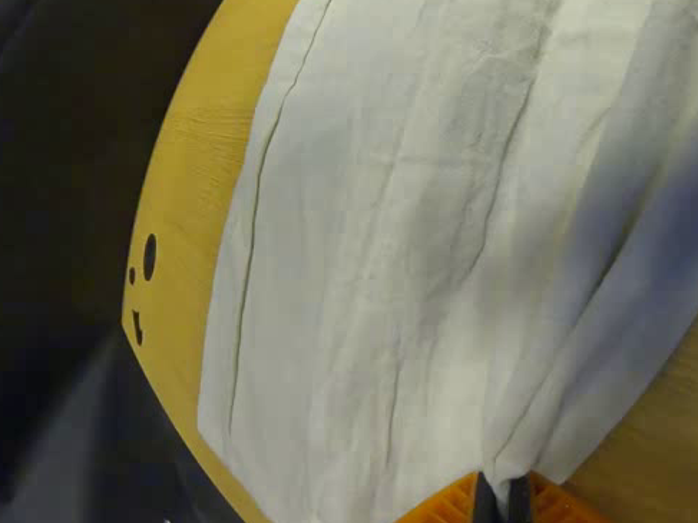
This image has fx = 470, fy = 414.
Of the point at (531, 293) and the point at (181, 133), the one nearer the lens is the point at (531, 293).
Of the pair the point at (257, 386) and the point at (403, 55), the one farther out is the point at (257, 386).
Of the point at (188, 169) and the point at (271, 424), the lower depth value goes to the point at (271, 424).
Along the camera's viewing axis, the point at (293, 353) is 243 millimetres out.
